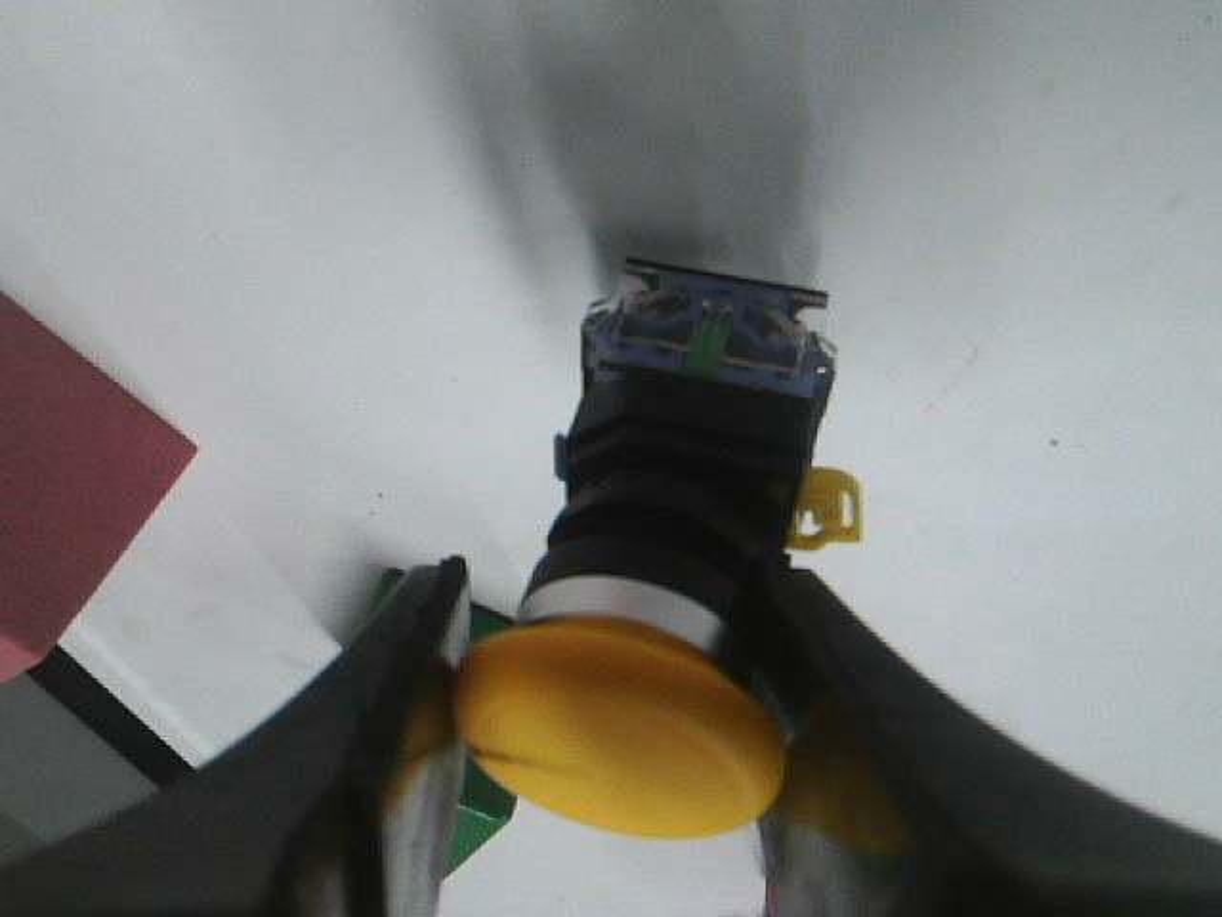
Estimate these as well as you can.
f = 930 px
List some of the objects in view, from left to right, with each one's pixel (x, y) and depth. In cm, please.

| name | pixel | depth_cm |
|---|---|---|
| red box | [84, 465] | 19.4 |
| green block | [484, 809] | 20.9 |

